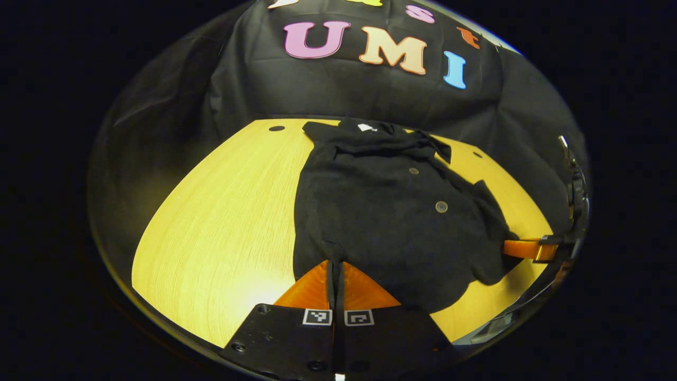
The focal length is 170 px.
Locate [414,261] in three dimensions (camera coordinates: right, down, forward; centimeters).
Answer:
(8.5, 8.7, 15.8)

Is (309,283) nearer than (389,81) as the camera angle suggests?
Yes

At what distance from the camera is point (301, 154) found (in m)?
0.338

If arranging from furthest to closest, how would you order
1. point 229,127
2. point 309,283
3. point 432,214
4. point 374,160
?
point 229,127
point 374,160
point 432,214
point 309,283

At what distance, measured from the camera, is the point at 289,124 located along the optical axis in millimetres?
500

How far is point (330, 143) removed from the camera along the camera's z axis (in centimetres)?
33.4

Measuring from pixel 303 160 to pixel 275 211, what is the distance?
0.147 m

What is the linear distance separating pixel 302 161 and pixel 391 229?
8.65 inches

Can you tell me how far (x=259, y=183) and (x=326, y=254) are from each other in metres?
0.174

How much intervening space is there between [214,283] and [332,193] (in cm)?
20.2

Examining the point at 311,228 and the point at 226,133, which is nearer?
the point at 311,228

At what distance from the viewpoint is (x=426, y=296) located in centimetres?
12.3

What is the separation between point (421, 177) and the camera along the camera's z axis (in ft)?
0.944

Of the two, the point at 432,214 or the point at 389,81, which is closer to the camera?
the point at 432,214

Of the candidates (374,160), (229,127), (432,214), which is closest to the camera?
(432,214)

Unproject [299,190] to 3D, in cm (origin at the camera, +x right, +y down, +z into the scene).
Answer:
(-5.6, -0.3, 23.6)

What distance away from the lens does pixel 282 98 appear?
0.640 metres

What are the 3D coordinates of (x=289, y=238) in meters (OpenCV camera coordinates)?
(-0.058, 0.062, 0.183)

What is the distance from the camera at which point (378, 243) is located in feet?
0.574

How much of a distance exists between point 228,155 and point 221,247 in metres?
0.267

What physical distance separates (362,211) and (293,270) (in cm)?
11.5

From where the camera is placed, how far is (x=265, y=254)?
0.163 m

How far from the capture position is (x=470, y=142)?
2.326 feet
